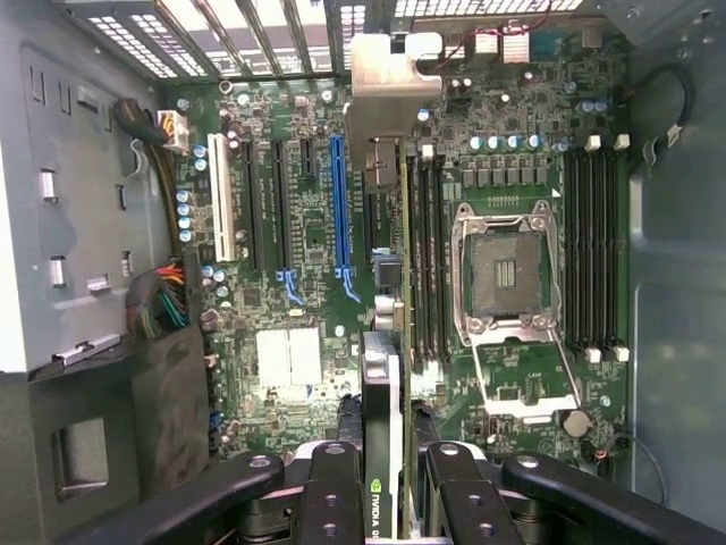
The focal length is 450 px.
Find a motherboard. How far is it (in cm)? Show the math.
Pixel: (513, 224)
Opposite edges: (192, 245), (625, 245)
Apparent size = 625 - 192 = 433 px
Real size ≈ 31.0 cm
Distance = focal length × real size / apparent size = 450 × 31.0 / 433 = 32.2 cm
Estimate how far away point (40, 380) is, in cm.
17.7
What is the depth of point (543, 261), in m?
0.320
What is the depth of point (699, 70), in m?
0.249
